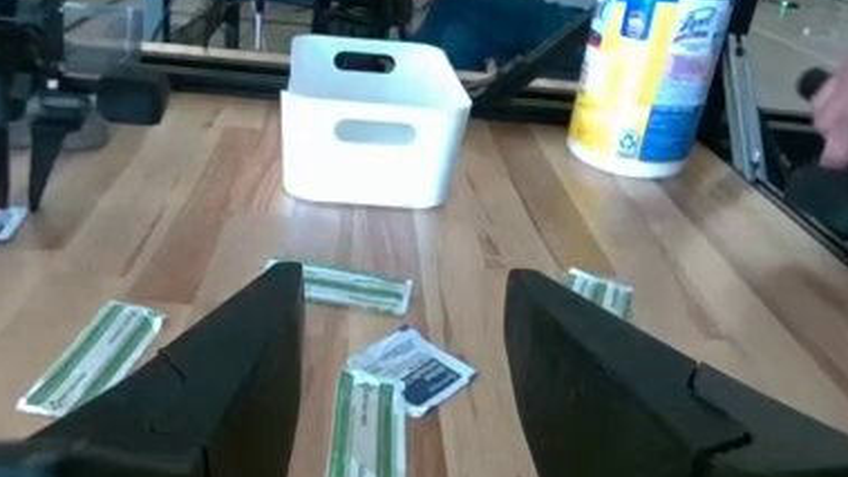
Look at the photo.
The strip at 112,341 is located 303 millimetres from the end effector's fingertips.
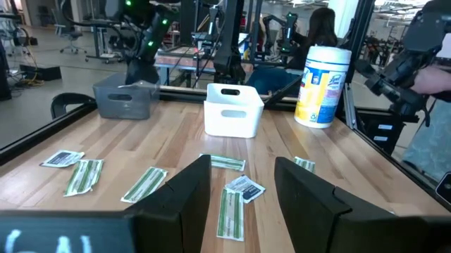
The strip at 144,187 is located 291 millimetres from the end effector's fingertips.
